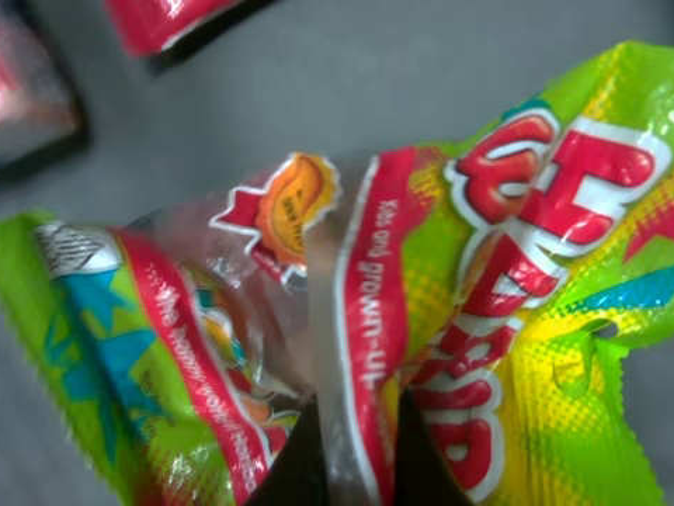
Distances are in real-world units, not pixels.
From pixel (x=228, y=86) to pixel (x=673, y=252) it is 4.2 in.
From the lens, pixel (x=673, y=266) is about 3.7 in away.
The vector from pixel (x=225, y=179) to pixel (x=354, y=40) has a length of 1.8 in.
